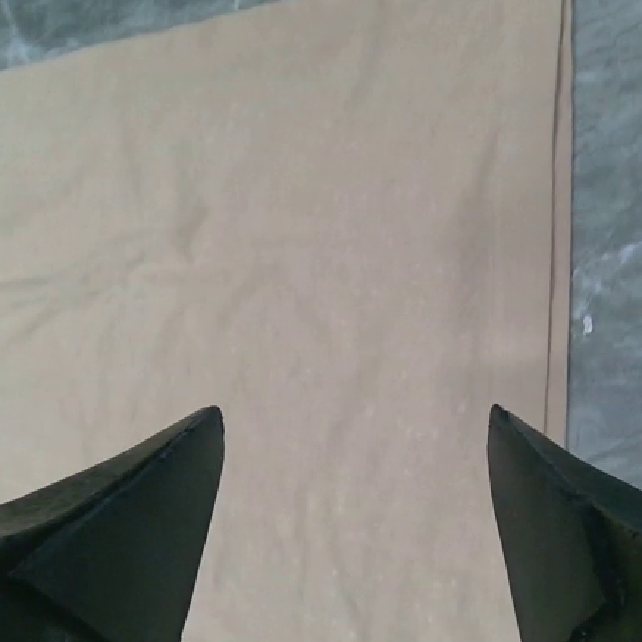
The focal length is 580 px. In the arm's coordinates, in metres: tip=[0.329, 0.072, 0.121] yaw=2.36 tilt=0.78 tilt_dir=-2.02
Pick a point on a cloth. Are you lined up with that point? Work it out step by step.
Cloth: pixel (332, 234)
Going straight down, the gripper lands at: (442, 357)
Error right in the picture: about -0.051 m
Error up in the picture: about 0.054 m
Picture right, in the arm's axes = (cos(yaw), sin(yaw)) = (cos(2.36), sin(2.36)) = (-0.710, 0.704)
Picture up, in the arm's axes = (-sin(yaw), cos(yaw)) = (-0.704, -0.710)
Move = error right * picture right + error up * picture up = -0.051 * (-0.710, 0.704) + 0.054 * (-0.704, -0.710) = (-0.002, -0.074) m
New position = tip + move = (0.329, 0.072) + (-0.002, -0.074) = (0.327, -0.002) m
Length of the move = sqrt((-0.002)^2 + (-0.074)^2) = 0.074 m
Lined up (within 0.02 m)? 0.074 >= 0.02, so no
